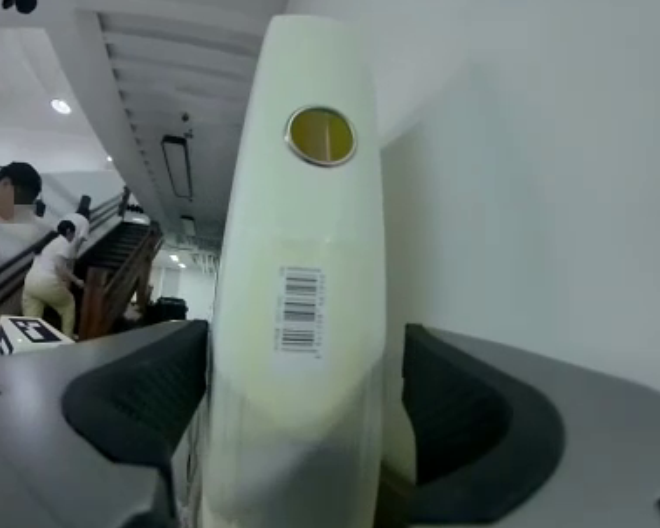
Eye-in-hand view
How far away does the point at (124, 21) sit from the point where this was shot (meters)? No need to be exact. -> 0.87
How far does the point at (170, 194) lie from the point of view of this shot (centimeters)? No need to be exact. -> 336
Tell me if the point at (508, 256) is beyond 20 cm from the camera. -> no
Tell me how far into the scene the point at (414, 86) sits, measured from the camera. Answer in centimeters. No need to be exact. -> 17
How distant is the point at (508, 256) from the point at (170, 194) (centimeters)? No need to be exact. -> 416
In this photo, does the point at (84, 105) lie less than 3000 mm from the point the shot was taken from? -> yes
